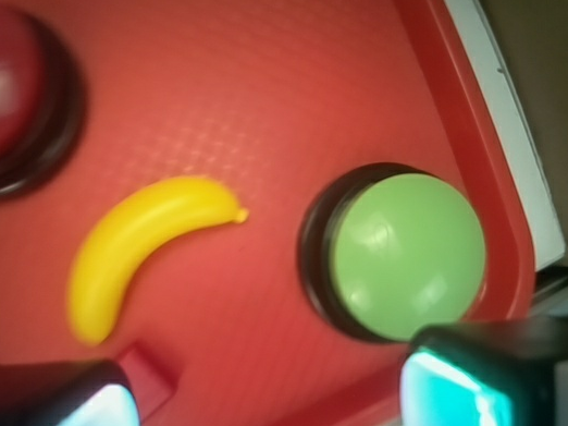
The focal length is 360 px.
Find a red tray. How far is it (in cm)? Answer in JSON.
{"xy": [264, 89], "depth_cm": 16.9}
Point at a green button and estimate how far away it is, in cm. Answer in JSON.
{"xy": [407, 254], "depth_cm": 14.7}
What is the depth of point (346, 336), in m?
0.181
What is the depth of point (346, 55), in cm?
17.6
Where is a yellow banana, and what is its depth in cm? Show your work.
Position in the image: (173, 207)
Edge pixels: (68, 307), (216, 182)
Size in the image = sqrt((216 - 68)^2 + (307 - 182)^2) = 194 px
Physical size: about 8.0 cm
Distance from the camera = focal length * physical size / size in the image = 360 * 8.0 / 194 = 14.8 cm
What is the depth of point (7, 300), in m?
0.151
